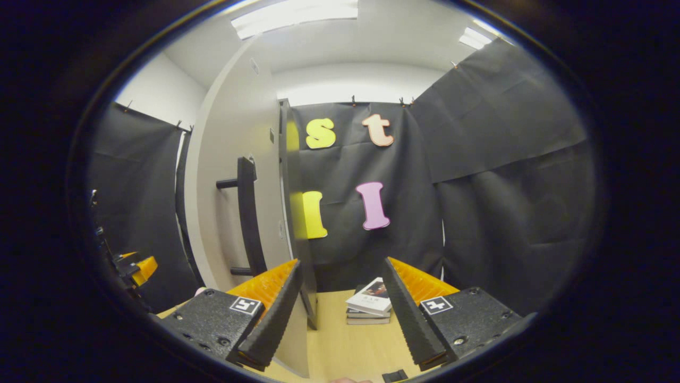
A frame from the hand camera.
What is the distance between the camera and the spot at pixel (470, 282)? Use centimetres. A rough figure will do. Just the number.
56
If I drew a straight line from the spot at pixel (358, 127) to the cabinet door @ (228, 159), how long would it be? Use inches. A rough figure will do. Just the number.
39
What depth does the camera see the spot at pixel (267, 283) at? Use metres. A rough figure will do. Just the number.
0.10
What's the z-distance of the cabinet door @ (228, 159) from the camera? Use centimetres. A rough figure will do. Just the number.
15
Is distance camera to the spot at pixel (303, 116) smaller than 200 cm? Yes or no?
Yes
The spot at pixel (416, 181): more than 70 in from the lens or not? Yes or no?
No
